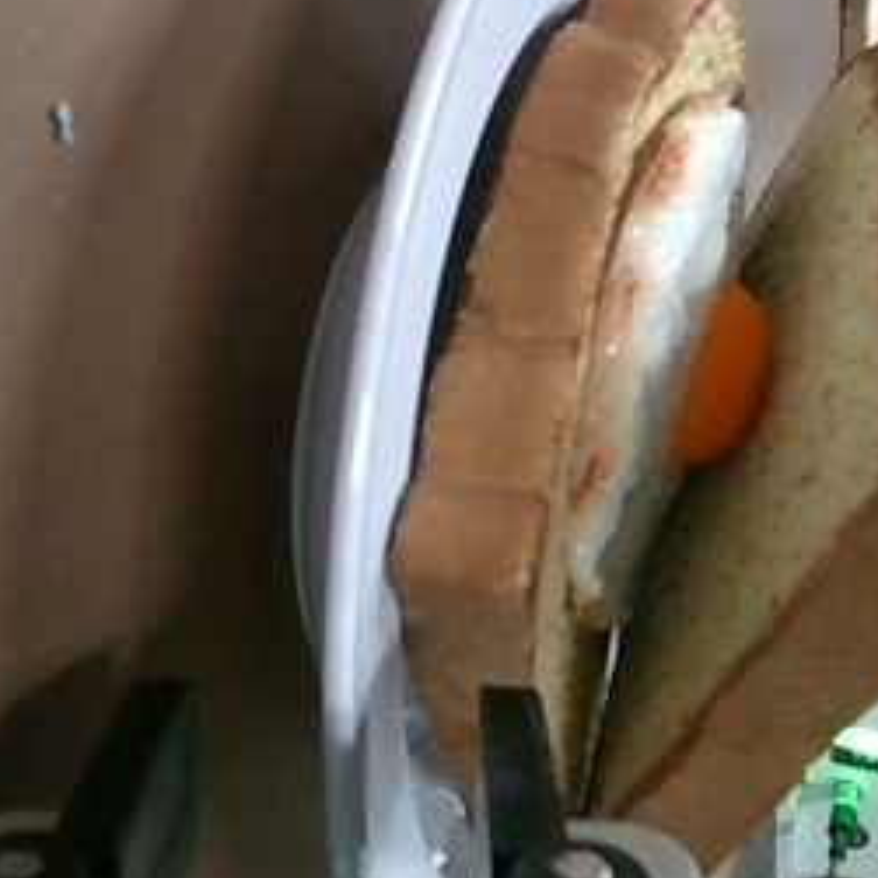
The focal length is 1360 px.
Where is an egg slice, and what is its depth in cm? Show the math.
Position in the image: (676, 229)
Edges: (588, 624), (703, 101)
Span in pixels = sqrt((703 - 588)^2 + (624 - 101)^2) = 535 px
Real span ≈ 8.6 cm
Distance from the camera = focal length * real span / span in pixels = 1360 * 8.6 / 535 = 21.9 cm
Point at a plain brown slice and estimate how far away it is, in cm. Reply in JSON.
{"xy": [823, 557], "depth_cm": 17.4}
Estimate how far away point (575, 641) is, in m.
0.22
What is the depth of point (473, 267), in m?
0.19
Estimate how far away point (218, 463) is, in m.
0.18
